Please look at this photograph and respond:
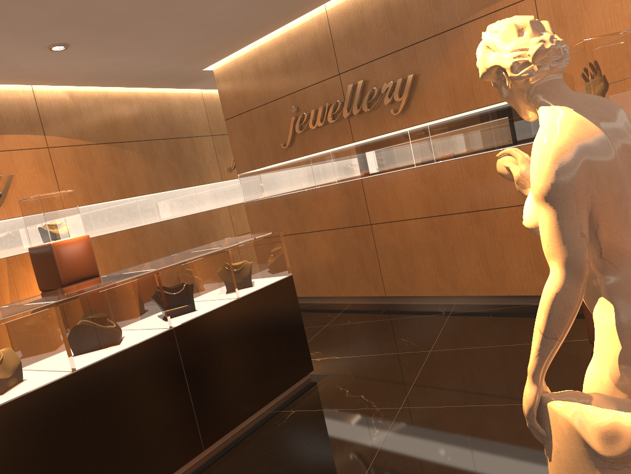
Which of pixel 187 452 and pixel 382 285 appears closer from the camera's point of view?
pixel 187 452

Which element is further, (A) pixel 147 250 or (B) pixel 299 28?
(A) pixel 147 250

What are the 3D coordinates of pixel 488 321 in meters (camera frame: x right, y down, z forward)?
(1.54, 0.74, 4.84)

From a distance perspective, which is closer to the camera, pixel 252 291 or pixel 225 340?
pixel 225 340

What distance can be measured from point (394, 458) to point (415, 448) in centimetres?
13

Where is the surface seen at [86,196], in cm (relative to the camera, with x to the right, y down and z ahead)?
(-286, -50, 682)

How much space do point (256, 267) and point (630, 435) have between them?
119 inches

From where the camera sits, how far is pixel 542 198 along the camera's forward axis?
1226 millimetres

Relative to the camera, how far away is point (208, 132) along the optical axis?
28.6 ft

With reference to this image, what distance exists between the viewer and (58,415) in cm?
268

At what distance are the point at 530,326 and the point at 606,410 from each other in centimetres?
343

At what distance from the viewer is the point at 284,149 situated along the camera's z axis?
6.75 meters

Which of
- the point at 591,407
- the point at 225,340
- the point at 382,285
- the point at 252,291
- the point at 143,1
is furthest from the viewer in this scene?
the point at 382,285

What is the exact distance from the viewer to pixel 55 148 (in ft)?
21.5

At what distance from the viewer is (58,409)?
268 cm

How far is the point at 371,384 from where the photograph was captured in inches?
157

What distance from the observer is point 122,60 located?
241 inches

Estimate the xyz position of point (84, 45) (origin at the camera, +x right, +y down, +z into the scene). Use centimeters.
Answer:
(-226, -188, 536)

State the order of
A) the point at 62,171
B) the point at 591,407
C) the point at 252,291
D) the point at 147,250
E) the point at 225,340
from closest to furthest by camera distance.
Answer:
the point at 591,407, the point at 225,340, the point at 252,291, the point at 62,171, the point at 147,250

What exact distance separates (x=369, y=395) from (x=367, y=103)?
3118mm

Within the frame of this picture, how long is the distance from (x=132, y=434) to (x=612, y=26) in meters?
4.21

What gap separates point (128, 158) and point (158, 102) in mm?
1077

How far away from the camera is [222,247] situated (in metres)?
3.76
